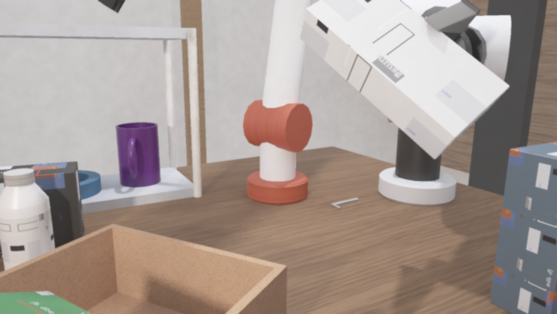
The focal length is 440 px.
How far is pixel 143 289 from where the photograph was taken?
1.461 feet

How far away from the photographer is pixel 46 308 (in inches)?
10.62

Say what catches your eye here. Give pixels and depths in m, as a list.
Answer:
- box (403, 67): 0.382 m
- mug (138, 154): 0.760 m
- bottle (23, 218): 0.490 m

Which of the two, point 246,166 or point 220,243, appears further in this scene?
point 246,166

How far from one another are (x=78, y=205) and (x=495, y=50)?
574 millimetres

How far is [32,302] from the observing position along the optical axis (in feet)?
0.891

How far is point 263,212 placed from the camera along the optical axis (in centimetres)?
70.2

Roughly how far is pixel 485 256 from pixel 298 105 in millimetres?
349

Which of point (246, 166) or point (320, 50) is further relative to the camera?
point (246, 166)

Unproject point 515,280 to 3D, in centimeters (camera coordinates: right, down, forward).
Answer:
(22.8, 11.9, 42.7)

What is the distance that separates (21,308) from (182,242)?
16.8 centimetres

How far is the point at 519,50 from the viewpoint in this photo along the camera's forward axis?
2390 millimetres

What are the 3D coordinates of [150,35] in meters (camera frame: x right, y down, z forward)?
(-0.198, -0.187, 0.686)

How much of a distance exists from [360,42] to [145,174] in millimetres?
506

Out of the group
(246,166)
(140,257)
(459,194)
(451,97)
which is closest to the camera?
(451,97)

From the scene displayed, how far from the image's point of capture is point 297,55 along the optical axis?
0.723m

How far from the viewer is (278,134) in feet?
2.329

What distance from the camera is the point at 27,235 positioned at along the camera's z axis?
0.495 metres
